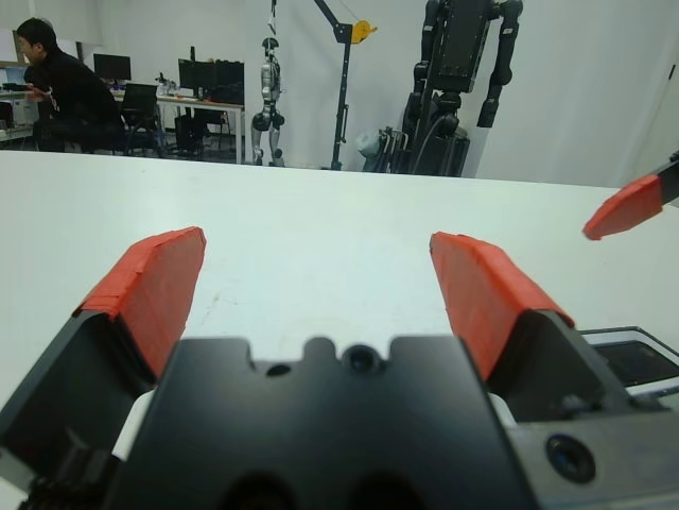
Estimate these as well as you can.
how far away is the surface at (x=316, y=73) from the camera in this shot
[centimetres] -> Its depth is about 270.2 centimetres.
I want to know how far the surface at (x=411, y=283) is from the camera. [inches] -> About 10.8 inches from the camera.
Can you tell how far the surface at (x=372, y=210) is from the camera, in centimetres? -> The depth is 45.9 centimetres.
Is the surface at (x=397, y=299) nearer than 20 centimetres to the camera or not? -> no
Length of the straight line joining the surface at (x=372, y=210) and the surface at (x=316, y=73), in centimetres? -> I'd say 273.2 centimetres.
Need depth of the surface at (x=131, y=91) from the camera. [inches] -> Looks like 97.2 inches.
